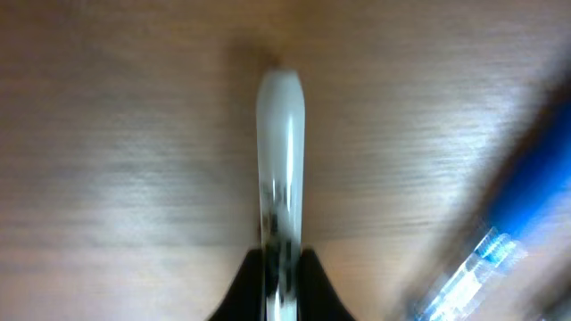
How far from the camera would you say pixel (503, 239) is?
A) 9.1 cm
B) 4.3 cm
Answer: A) 9.1 cm
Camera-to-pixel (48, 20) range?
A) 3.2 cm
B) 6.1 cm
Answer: B) 6.1 cm
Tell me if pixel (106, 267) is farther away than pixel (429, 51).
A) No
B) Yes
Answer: B) Yes
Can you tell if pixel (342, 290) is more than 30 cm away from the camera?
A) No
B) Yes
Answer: A) No
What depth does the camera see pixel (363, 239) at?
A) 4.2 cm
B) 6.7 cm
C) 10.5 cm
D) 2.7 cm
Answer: C) 10.5 cm
